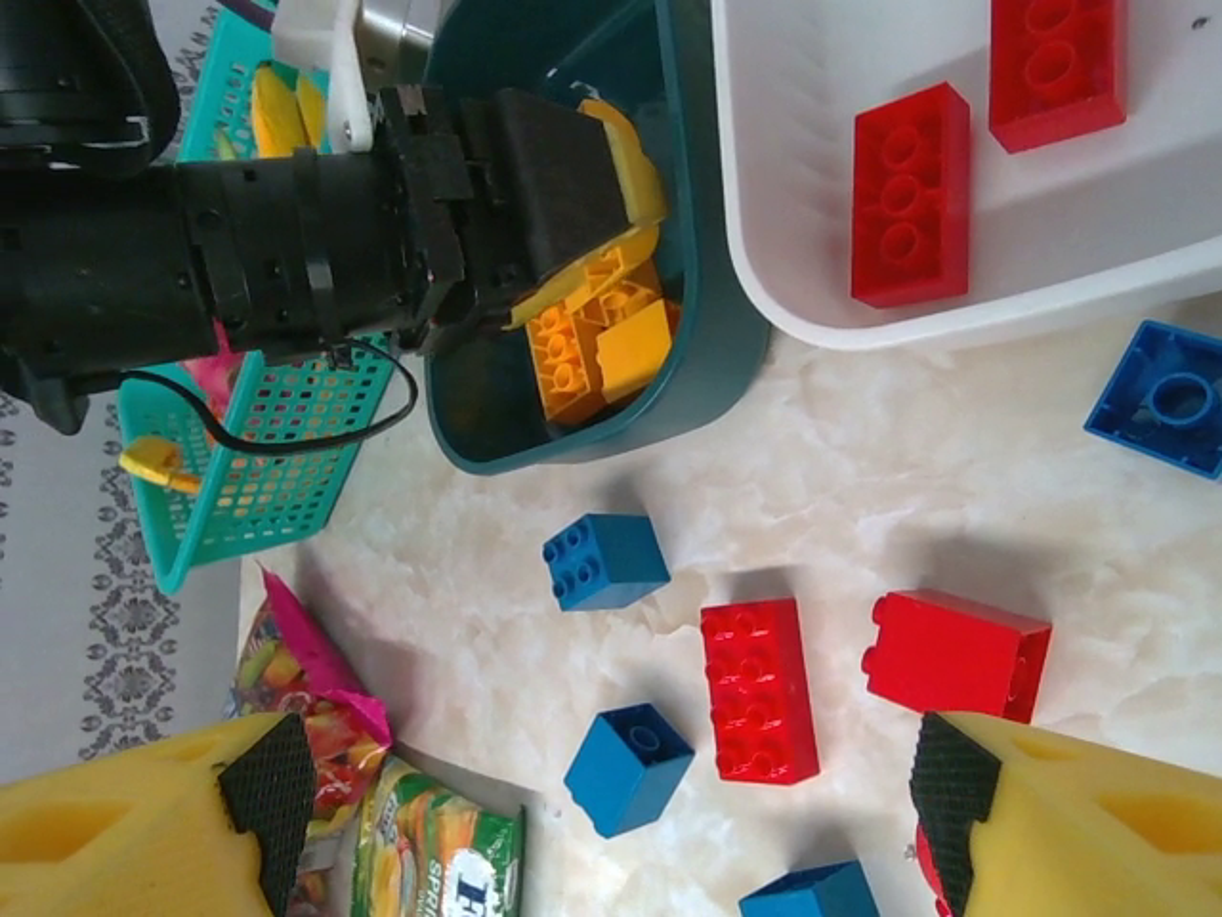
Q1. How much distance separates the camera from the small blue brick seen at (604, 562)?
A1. 303 mm

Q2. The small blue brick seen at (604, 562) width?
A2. 48 mm

